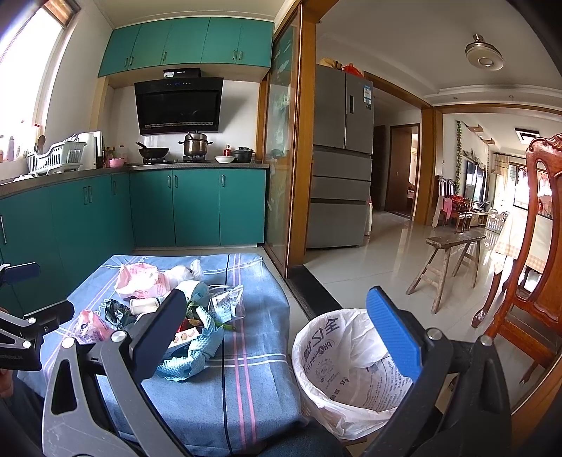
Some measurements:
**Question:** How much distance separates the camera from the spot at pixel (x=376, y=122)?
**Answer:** 430.5 cm

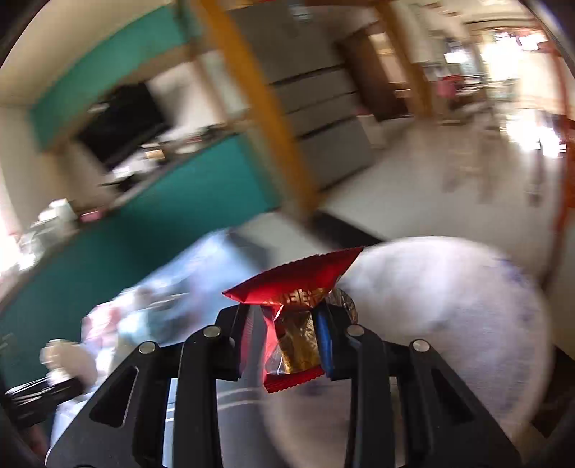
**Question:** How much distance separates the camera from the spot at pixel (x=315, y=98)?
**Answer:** 159.0 cm

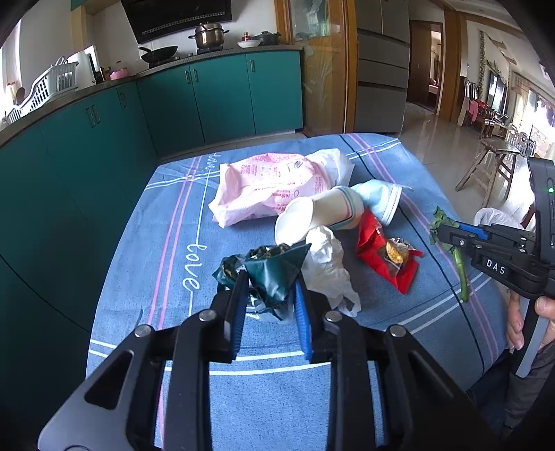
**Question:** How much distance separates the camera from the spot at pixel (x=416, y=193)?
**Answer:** 29.9 cm

